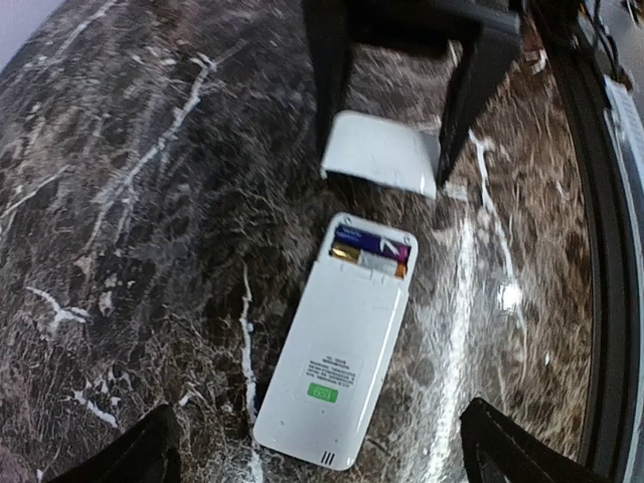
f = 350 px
- distance camera to the purple battery: 0.193 metres
- vertical aim offset for the purple battery, gripper frame: 0.011 metres up
- the purple battery lateral offset from jaws: 0.022 metres right
